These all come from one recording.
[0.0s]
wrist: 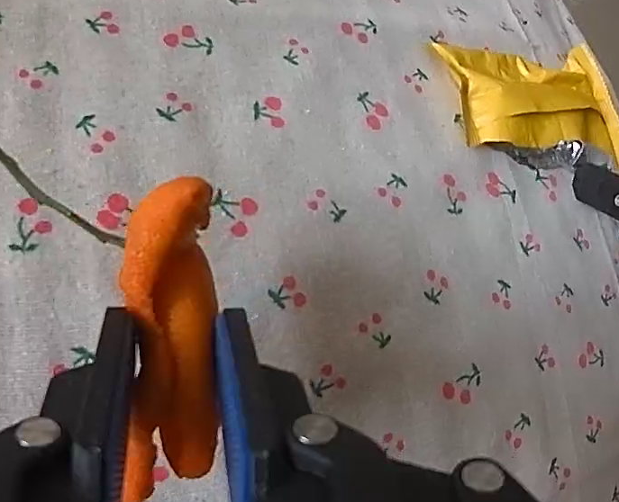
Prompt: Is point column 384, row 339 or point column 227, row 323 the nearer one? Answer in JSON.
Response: {"result": "point column 227, row 323"}

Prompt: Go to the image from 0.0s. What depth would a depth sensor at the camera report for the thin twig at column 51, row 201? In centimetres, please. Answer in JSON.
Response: {"result_cm": 15.0}

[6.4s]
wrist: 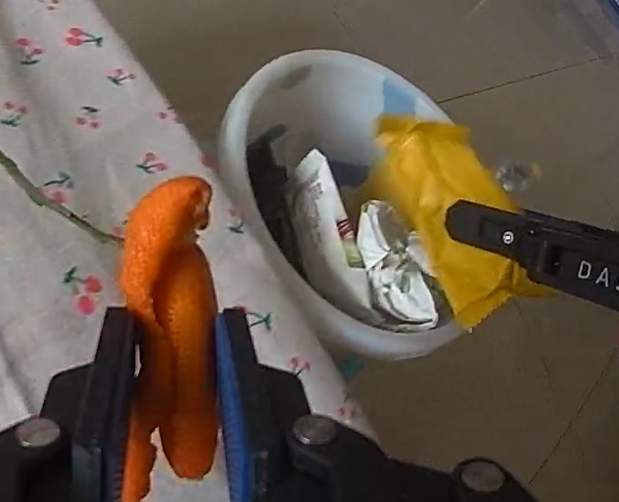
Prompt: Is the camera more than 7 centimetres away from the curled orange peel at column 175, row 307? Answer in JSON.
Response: {"result": true}

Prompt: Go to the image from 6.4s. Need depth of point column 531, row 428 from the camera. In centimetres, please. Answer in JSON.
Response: {"result_cm": 77.7}

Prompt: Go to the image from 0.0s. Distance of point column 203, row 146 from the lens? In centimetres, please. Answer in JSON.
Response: {"result_cm": 17.8}

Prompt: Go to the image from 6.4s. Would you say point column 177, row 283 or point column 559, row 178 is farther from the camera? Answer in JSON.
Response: {"result": "point column 559, row 178"}

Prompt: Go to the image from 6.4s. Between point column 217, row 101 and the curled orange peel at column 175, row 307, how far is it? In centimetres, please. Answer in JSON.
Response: {"result_cm": 61.3}

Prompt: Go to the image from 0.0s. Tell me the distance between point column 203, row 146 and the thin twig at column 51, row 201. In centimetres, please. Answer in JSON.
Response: {"result_cm": 5.4}

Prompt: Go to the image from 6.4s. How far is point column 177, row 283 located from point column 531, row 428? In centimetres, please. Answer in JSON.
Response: {"result_cm": 80.8}

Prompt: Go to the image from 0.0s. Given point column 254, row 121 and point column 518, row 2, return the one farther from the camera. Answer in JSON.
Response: {"result": "point column 518, row 2"}

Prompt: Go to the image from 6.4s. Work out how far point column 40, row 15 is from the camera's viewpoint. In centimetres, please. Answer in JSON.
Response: {"result_cm": 22.4}

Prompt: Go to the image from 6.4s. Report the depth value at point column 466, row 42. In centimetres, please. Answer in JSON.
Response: {"result_cm": 114.4}

